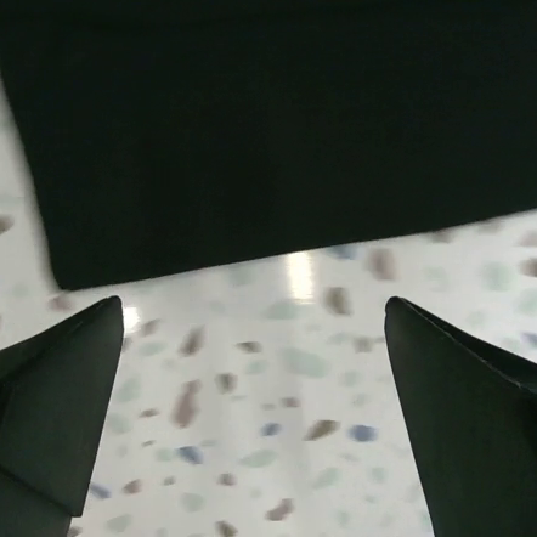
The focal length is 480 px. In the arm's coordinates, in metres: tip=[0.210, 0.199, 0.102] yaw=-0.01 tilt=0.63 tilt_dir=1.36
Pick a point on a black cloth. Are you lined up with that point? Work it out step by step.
Black cloth: at (216, 108)
Where the gripper would land if lowered straight down: (229, 240)
Error right in the picture ≈ -0.005 m
Error up in the picture ≈ 0.063 m
Picture right, in the arm's axes = (cos(yaw), sin(yaw)) = (cos(-0.01), sin(-0.01)) = (1.000, -0.010)
Picture up, in the arm's axes = (-sin(yaw), cos(yaw)) = (0.010, 1.000)
Move = error right × picture right + error up × picture up = -0.005 × (1.000, -0.010) + 0.063 × (0.010, 1.000) = (-0.004, 0.063) m
Target = tip + move = (0.210, 0.199) + (-0.004, 0.063) = (0.206, 0.262) m
Length of the move = √((-0.004)² + 0.063²) = 0.063 m
Lined up (within 0.02 m)? 0.063 ≥ 0.02, so no
